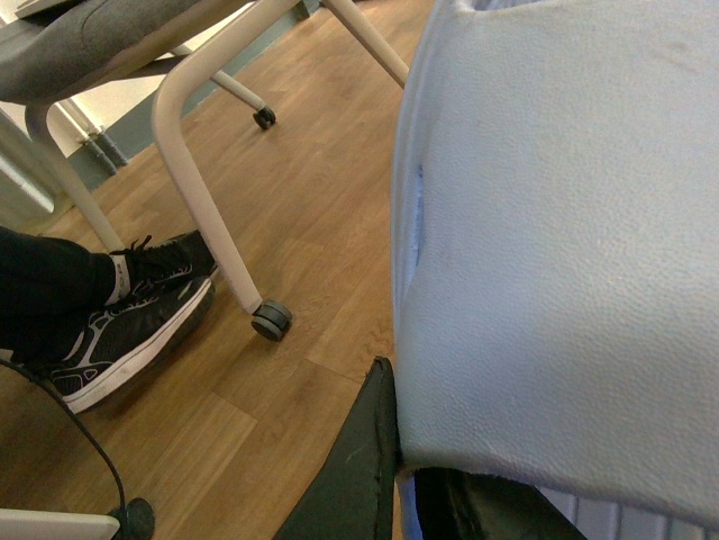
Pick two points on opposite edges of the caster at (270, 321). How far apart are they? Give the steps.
Real size ≈ 5.4 cm
Edge pixels: (261, 334), (282, 306)
Size in pixels = √((282 - 261)² + (334 - 306)²) = 35 px
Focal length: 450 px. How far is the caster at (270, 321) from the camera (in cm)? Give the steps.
Distance = focal length × real size / size in pixels = 450 × 5.4 / 35 = 69.4 cm
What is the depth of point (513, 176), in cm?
6.9
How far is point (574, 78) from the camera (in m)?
0.070
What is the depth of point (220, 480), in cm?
58.9
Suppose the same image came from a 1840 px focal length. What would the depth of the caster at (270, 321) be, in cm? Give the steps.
Distance = focal length × real size / size in pixels = 1840 × 5.4 / 35 = 283.9 cm
